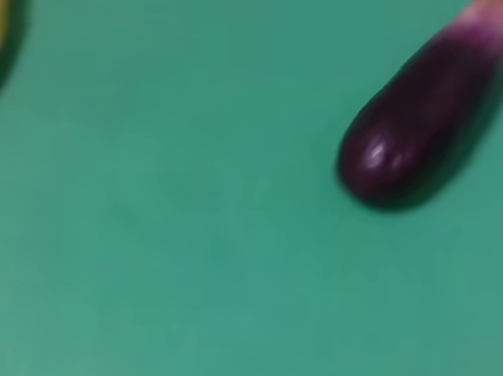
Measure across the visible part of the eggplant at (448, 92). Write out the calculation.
Physical size ≈ 4.0 cm
Edge pixels: (410, 58), (475, 116)
Size in the image = √((475 - 410)² + (116 - 58)²) = 87 px
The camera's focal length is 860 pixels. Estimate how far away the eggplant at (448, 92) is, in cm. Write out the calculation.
Depth = focal length · physical size / size in the image = 860 · 4.0 / 87 = 39.5 cm
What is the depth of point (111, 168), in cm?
41.3
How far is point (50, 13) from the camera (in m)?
0.455
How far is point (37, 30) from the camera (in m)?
0.449
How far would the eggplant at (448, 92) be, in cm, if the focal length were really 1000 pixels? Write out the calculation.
Depth = focal length · physical size / size in the image = 1000 · 4.0 / 87 = 46.0 cm
